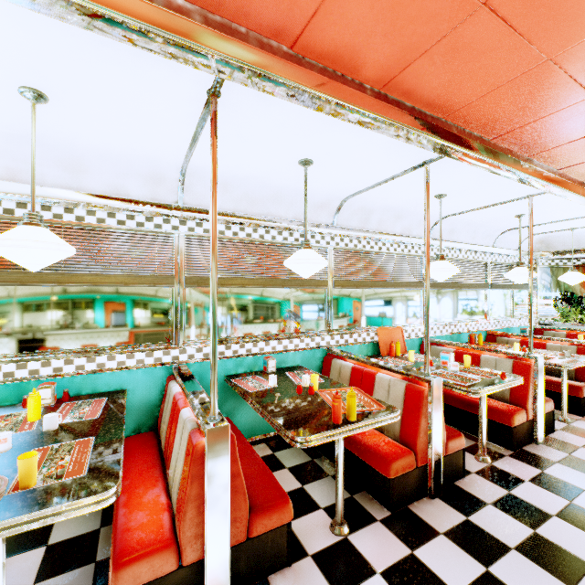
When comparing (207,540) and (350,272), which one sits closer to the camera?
(207,540)

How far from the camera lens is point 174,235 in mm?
3154

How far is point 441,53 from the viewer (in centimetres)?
165

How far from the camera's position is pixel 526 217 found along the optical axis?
15.8 feet

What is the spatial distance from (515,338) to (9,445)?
277 inches

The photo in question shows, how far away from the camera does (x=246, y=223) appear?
342 cm

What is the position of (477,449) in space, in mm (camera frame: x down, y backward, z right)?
(1877, -3502, 2216)

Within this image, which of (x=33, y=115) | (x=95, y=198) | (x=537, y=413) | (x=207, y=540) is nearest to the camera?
(x=207, y=540)

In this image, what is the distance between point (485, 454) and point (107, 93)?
4.72 metres

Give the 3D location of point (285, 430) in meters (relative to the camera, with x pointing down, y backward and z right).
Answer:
(0.96, -2.04, -0.05)

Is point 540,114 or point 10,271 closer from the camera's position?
point 540,114

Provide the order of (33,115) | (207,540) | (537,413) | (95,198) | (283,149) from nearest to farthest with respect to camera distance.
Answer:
(207,540) < (33,115) < (283,149) < (95,198) < (537,413)

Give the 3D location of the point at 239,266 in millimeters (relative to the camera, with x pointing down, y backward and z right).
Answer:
(-315, -3531, -646)

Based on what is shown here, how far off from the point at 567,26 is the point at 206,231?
3.06 m

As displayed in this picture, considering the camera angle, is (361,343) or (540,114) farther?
(361,343)

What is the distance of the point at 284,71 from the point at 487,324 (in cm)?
629

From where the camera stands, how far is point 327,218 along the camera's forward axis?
13.0ft

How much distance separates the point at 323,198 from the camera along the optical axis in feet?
12.3

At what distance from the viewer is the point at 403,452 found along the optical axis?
8.49 ft

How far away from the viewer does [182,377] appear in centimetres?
269

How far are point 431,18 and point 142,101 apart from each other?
67.8 inches

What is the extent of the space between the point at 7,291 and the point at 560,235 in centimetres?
909

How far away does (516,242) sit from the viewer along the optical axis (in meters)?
6.30
